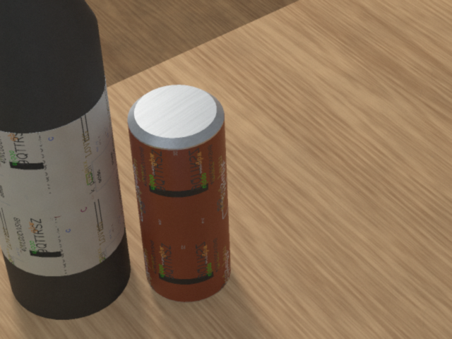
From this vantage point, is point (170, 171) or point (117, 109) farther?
point (117, 109)

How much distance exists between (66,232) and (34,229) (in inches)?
0.69

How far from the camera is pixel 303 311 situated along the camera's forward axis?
65.4 centimetres

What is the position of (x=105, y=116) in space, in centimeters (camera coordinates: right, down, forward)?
(-6.5, -2.9, 58.4)

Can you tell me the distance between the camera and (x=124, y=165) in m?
0.754

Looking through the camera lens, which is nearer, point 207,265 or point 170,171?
point 170,171

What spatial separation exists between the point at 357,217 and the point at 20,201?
234mm

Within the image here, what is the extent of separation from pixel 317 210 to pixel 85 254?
17.1 cm

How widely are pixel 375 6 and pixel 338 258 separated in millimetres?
283

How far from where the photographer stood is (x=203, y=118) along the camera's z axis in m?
0.582

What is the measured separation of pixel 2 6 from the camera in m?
0.516

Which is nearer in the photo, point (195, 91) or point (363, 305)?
point (195, 91)

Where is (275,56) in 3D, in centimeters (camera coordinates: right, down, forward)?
(3.8, -8.8, 84.0)

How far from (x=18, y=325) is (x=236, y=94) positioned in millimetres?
254

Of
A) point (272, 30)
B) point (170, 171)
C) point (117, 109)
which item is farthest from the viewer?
point (272, 30)

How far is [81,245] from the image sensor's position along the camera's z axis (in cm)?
61.6

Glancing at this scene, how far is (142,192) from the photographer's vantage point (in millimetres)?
607

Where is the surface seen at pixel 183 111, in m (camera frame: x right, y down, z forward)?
(-0.023, -0.032, 0.586)

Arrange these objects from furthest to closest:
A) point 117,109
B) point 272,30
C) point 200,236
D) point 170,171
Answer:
point 272,30, point 117,109, point 200,236, point 170,171

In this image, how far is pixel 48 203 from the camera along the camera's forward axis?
587 mm

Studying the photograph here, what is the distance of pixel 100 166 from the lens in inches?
23.35

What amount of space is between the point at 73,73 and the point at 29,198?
8.3 centimetres

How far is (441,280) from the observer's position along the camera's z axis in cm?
66.9
